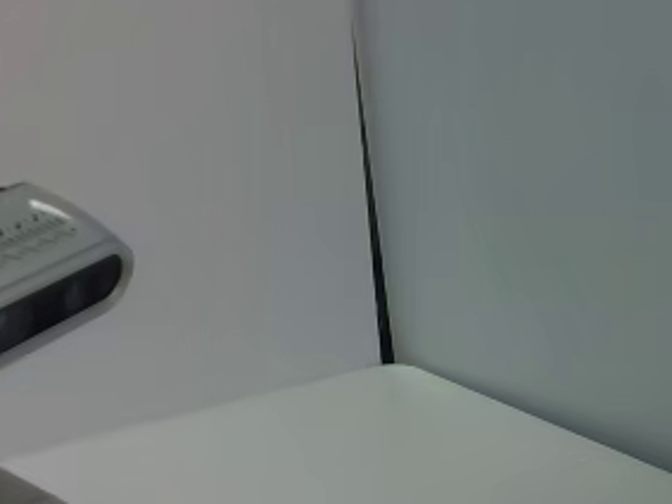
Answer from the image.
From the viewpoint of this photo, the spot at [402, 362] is 1030 millimeters away.
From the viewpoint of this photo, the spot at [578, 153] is 788 millimeters away.
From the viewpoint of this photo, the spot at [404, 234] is 983 millimeters away.
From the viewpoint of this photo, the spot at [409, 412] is 919 millimeters away.
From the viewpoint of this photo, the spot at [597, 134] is 770 millimeters away.
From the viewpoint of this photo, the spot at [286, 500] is 790 millimeters away.
